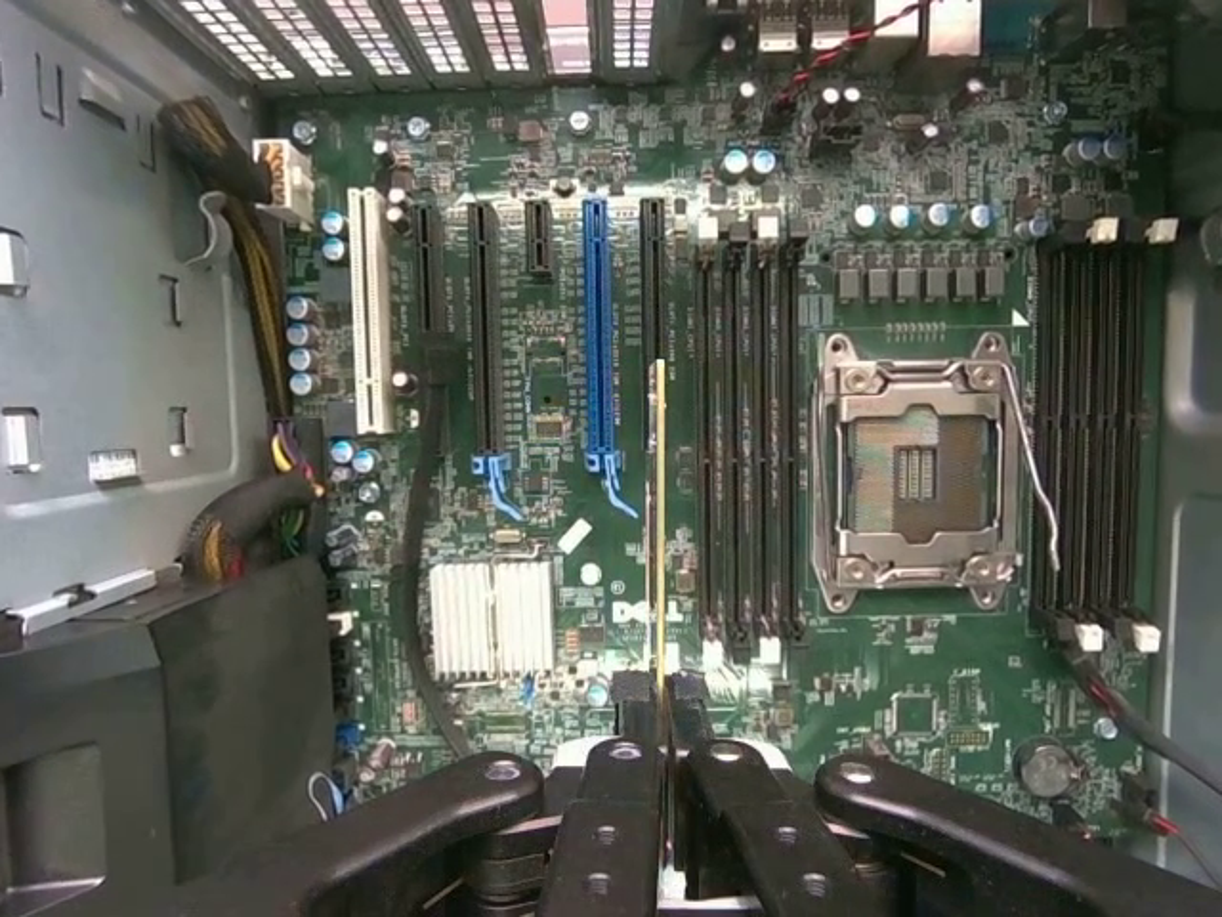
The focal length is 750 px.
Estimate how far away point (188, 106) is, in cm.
20.8
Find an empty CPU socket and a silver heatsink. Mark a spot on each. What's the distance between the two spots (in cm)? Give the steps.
Empty CPU socket: pixel (913, 469), depth ~ 27.6 cm
Silver heatsink: pixel (493, 616), depth ~ 28.0 cm
Offset in the image plane ~ 16.4 cm
Depth offset = 28.0 - 27.6 = 0.4 cm
Straight-line distance = sqrt(offset in the image plane**2 + depth offset**2) = sqrt(16.4**2 + 0.4**2) = 16.4 cm
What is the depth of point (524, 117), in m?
0.272
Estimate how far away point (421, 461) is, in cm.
27.5
